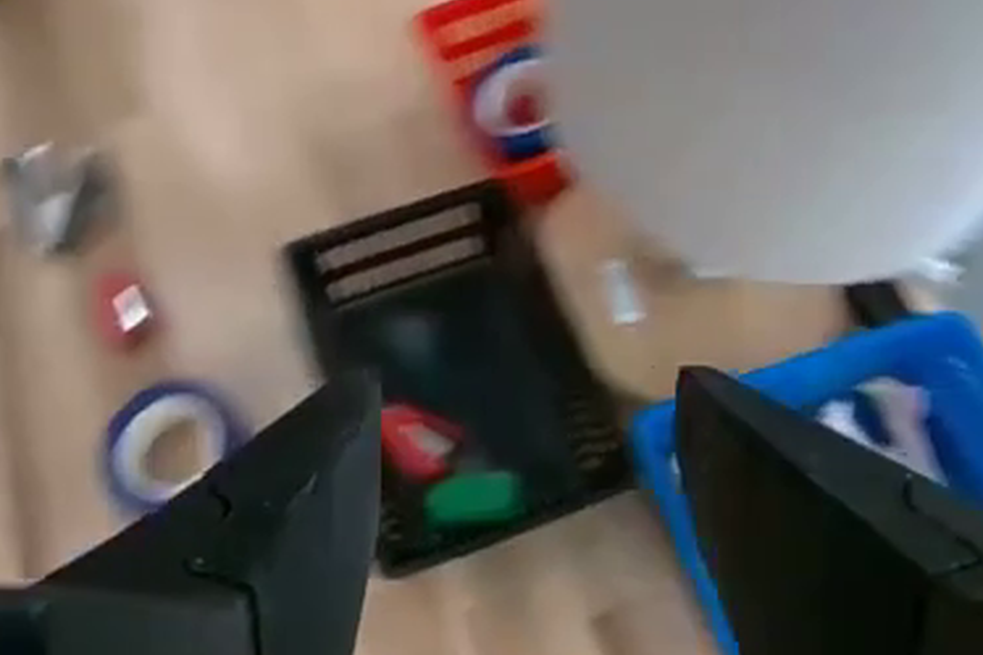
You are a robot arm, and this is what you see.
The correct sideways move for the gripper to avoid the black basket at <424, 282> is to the right.
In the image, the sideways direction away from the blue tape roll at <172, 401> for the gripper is right.
